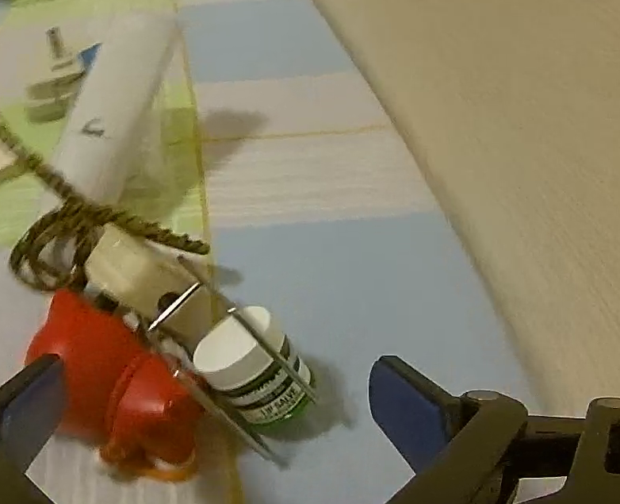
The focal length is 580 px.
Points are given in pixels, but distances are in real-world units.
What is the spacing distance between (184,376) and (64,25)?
1.318 ft

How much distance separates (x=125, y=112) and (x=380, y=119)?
0.510 feet

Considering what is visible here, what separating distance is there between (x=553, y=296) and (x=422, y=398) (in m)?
0.129

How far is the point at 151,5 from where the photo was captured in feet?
1.574

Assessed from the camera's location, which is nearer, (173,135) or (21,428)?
(21,428)

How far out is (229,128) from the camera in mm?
342

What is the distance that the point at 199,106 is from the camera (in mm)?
357

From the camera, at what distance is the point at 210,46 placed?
420mm

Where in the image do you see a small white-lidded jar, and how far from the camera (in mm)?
[252,372], 182 mm

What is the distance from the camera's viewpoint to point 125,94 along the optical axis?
0.885ft

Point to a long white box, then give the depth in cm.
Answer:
(117, 110), 26.5 cm

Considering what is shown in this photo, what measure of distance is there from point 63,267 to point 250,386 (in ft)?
0.320

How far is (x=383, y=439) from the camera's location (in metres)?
0.205

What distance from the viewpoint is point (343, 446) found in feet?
0.665

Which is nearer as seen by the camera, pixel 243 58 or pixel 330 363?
pixel 330 363

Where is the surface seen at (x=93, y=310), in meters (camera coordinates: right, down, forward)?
(-0.074, 0.021, 0.194)

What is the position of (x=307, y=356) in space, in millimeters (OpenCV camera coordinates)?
(-1, 41, 230)

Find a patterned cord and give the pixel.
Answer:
(62, 237)

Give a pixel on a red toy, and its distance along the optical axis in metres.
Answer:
(101, 372), 0.179 metres

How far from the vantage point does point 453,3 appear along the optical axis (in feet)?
0.840

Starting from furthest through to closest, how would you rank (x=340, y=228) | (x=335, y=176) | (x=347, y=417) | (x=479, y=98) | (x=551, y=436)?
(x=335, y=176) → (x=340, y=228) → (x=479, y=98) → (x=347, y=417) → (x=551, y=436)
